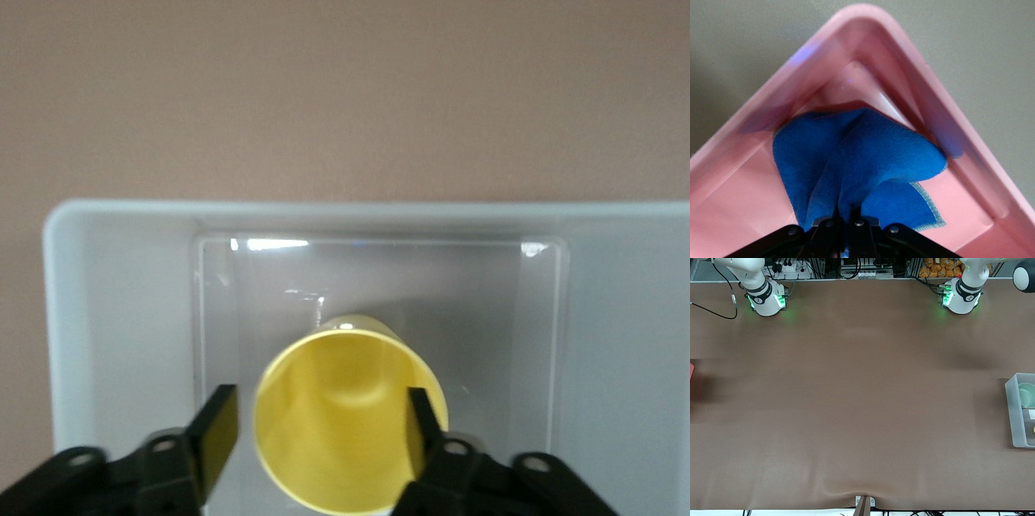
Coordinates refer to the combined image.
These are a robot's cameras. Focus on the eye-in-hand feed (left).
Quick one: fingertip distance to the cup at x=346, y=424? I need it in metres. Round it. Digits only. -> 0.07
